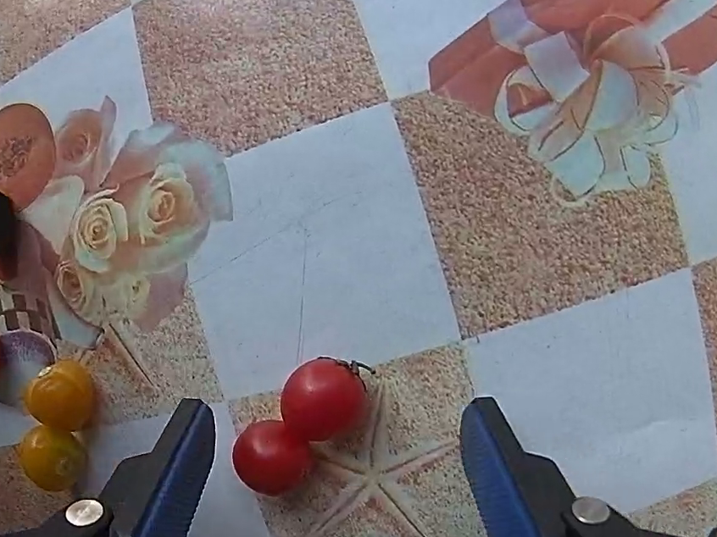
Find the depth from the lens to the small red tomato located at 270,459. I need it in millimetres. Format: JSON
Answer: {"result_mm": 120}
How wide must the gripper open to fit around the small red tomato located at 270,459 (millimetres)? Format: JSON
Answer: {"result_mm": 19}
